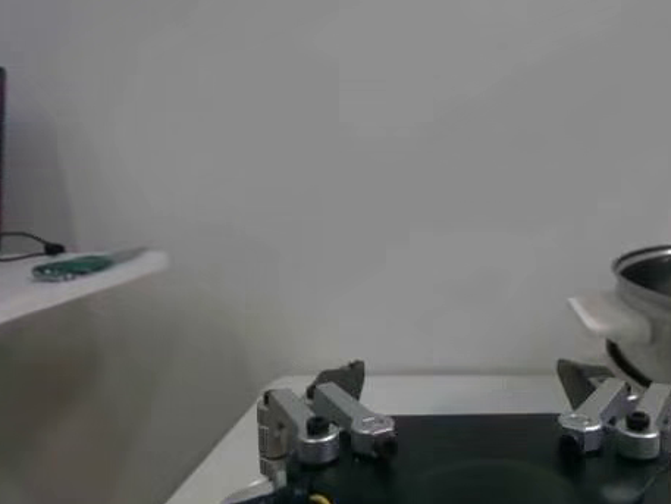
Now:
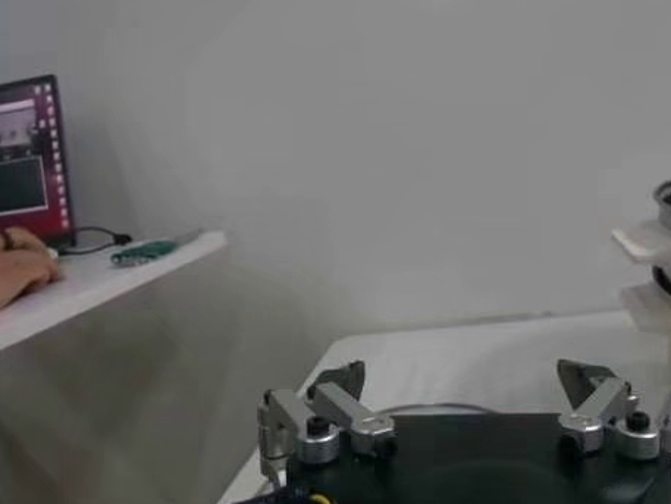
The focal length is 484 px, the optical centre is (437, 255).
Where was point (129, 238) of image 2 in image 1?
[62, 249]
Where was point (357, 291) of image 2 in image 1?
[304, 329]
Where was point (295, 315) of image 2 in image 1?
[235, 347]
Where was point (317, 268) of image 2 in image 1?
[265, 300]
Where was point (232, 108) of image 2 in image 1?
[196, 126]
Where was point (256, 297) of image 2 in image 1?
[195, 325]
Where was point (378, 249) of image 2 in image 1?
[331, 287]
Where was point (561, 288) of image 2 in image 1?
[514, 345]
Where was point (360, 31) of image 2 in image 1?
[337, 68]
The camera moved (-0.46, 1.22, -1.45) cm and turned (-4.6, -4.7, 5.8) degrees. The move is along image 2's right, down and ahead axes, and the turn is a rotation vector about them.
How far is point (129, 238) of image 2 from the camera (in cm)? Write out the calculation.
Match in image 1: (62, 249)
Lens distortion: small
With the camera's turn undone = (62, 249) rotated by (4.6, 4.7, -5.8) degrees = (121, 245)
Shift in x = 121 − 129 = -8 px, too small to triangulate
Estimated depth ≈ 73.0 cm
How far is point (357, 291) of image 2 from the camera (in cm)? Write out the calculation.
Match in image 1: (304, 329)
Lens distortion: small
With the camera's turn undone = (304, 329) rotated by (4.6, 4.7, -5.8) degrees = (353, 299)
Shift in y = 299 − 291 = 8 px, too small to triangulate
Estimated depth ≈ 77.6 cm
